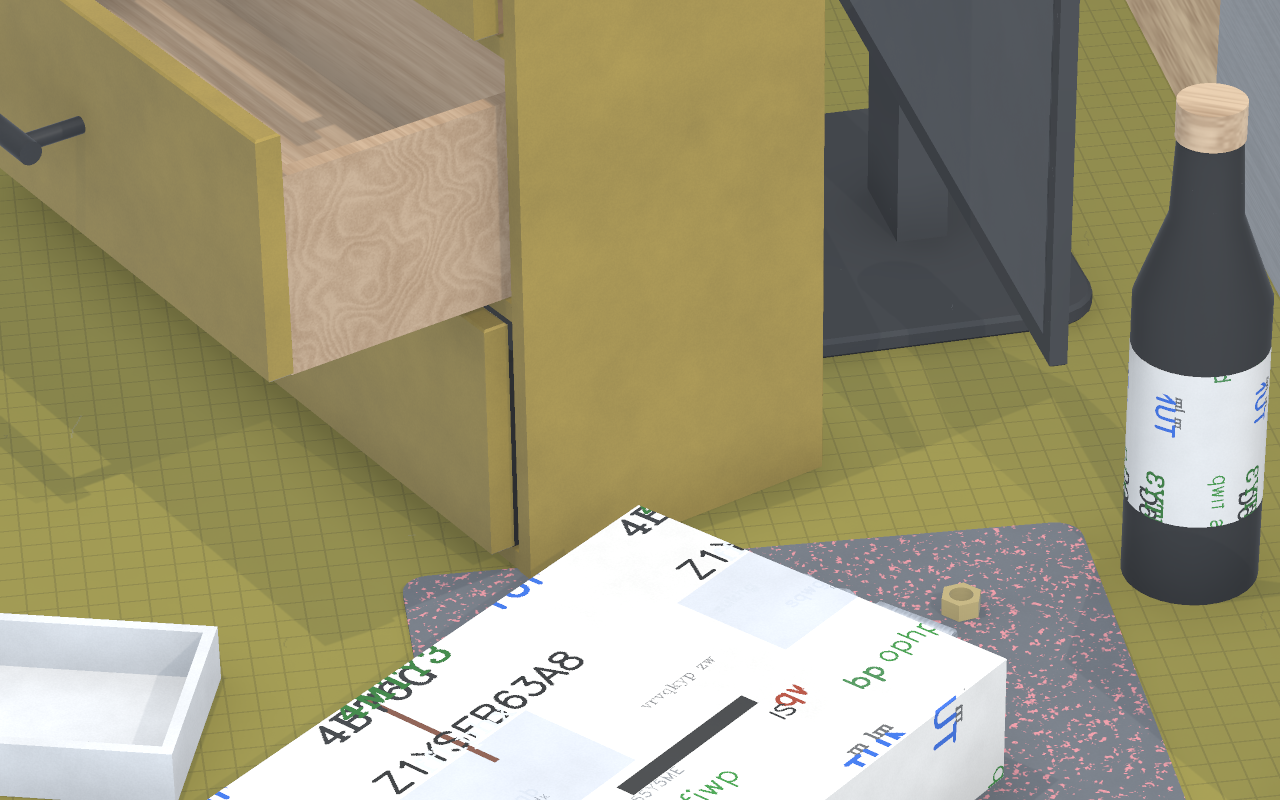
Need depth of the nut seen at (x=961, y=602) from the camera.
around 7.3 ft
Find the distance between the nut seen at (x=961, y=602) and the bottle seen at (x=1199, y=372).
around 0.5 ft
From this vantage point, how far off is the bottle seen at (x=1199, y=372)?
around 7.2 ft
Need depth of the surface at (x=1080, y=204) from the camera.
around 8.3 ft
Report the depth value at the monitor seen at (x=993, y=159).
around 7.4 ft
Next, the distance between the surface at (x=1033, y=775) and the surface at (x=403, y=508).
around 1.1 ft
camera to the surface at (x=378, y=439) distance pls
around 7.6 ft
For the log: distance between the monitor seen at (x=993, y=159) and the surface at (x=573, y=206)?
around 0.7 ft
